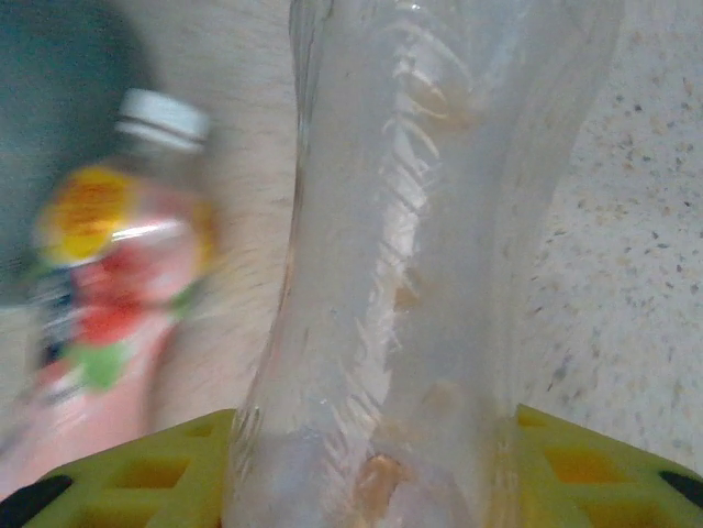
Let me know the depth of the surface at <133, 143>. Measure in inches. 7.2 in
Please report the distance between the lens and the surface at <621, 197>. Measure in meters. 0.159 m
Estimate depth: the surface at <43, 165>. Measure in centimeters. 21.2 cm
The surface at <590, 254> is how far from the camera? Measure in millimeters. 162 mm
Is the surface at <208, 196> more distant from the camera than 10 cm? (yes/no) Yes
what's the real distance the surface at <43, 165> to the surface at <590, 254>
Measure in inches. 10.0 in
